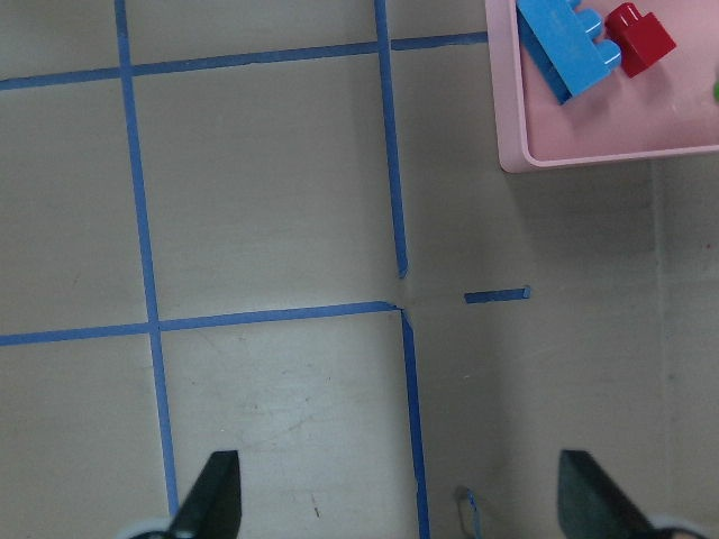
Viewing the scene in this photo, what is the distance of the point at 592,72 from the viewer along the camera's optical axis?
443 millimetres

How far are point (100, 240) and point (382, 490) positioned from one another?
35.8cm

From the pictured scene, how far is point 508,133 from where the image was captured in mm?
430

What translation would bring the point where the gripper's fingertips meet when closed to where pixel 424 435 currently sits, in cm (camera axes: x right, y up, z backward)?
(4.6, -9.8, -33.7)

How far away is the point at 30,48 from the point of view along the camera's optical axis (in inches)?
19.06

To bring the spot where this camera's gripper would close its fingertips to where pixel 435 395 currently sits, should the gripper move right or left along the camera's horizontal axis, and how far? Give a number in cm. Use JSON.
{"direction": "right", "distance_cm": 5.7}

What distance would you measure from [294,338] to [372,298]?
83mm

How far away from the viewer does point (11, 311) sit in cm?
49.7

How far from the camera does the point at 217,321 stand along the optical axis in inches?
19.47

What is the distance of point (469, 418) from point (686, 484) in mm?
218

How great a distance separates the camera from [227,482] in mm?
131

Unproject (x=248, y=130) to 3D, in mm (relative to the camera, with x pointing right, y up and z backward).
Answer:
(-106, 131, -485)

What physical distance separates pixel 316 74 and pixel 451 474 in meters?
0.397

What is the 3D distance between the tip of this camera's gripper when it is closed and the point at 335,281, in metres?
0.336

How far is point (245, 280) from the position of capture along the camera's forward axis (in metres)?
0.492

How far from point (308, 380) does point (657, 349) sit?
0.330 m

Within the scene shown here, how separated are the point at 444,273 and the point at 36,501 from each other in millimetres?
454

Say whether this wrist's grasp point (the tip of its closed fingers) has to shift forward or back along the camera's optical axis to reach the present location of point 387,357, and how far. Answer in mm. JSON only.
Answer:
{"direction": "forward", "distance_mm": 333}

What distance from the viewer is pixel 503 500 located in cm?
49.8

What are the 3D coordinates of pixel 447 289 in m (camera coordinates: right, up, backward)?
(0.080, -0.016, -0.489)

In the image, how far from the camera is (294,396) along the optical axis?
49.7cm

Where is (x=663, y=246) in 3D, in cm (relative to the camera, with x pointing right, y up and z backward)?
(28.0, 2.3, -48.4)
